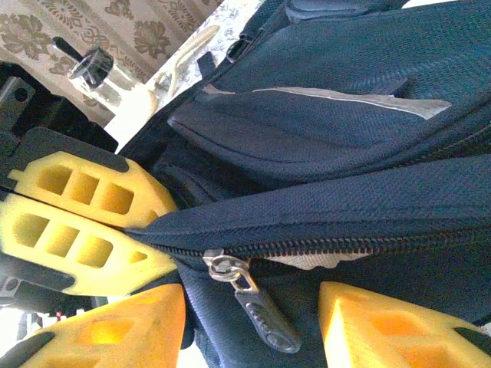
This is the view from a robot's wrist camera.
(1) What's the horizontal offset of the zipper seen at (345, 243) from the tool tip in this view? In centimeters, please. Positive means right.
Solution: +2.4
